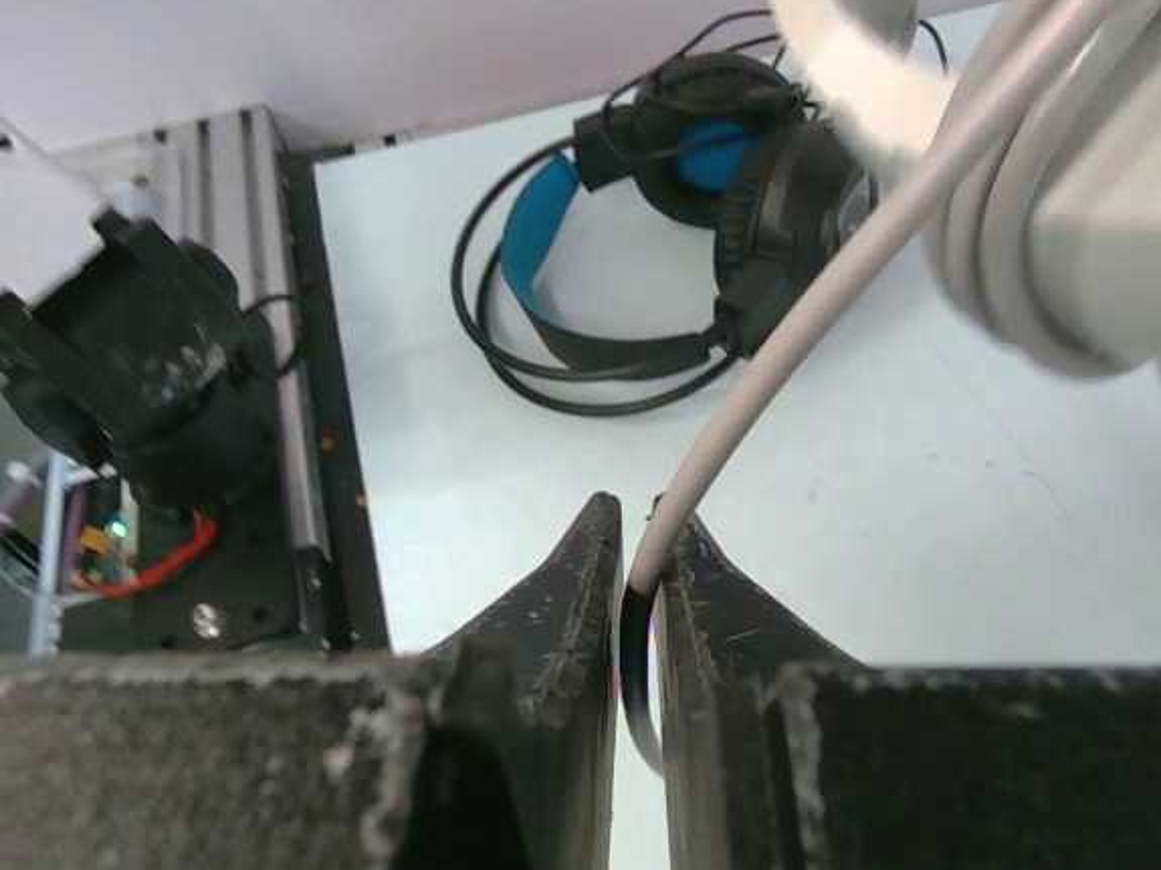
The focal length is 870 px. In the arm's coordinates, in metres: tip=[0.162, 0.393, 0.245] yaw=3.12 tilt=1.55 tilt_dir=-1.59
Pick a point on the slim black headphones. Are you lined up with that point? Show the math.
Slim black headphones: at (721, 146)
Where the gripper would land, going straight down: (680, 830)
Error right in the image ≈ 0.034 m
Error up in the image ≈ 0.318 m
Image right, in the arm's axes = (cos(yaw), sin(yaw)) = (cos(3.12), sin(3.12)) = (-1.000, 0.022)
Image up, in the arm's axes = (-sin(yaw), cos(yaw)) = (-0.022, -1.000)
Move = error right × image right + error up × image up = 0.034 × (-1.000, 0.022) + 0.318 × (-0.022, -1.000) = (-0.041, -0.317) m
Goal = tip + move = (0.162, 0.393) + (-0.041, -0.317) = (0.121, 0.076) m
Distance to move = √((-0.041)² + (-0.317)²) = 0.320 m
Lined up (within 0.02 m)? 0.320 ≥ 0.02, so no
